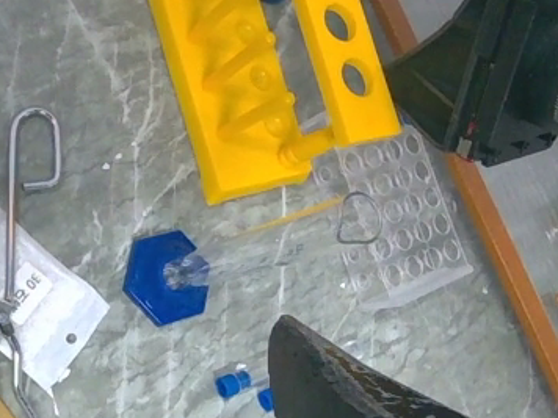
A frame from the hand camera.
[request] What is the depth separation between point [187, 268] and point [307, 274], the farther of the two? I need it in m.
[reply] Close to 0.075 metres.
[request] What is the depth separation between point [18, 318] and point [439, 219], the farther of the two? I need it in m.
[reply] Close to 0.197 metres.
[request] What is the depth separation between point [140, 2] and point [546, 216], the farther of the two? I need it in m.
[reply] Close to 0.162 metres.
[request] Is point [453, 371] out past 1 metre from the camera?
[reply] no
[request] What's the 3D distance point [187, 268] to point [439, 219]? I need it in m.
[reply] Around 0.226 metres.
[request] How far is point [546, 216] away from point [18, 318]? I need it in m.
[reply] About 0.426 metres.
